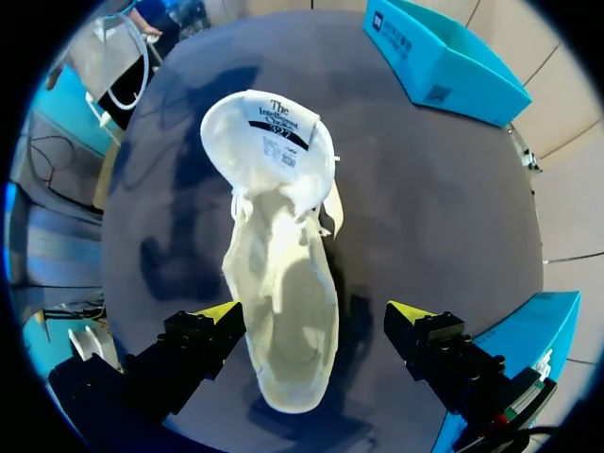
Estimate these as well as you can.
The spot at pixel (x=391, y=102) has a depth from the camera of 27.0 cm.
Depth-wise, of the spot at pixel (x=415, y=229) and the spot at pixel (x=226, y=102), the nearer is the spot at pixel (x=226, y=102).
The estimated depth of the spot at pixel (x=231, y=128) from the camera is 8.6 cm.
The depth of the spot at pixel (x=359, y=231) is 23.4 cm.
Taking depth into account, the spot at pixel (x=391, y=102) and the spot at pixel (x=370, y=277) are 28.7 cm apart.
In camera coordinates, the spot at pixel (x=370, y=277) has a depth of 22.5 cm.
